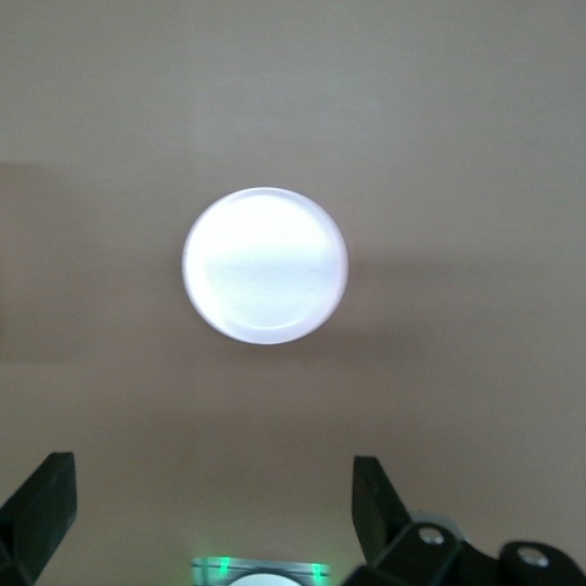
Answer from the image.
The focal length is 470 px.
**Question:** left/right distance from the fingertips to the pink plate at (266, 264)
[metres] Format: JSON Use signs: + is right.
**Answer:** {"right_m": 0.033}

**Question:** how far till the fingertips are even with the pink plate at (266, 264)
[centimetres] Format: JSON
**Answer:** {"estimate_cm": 40.6}

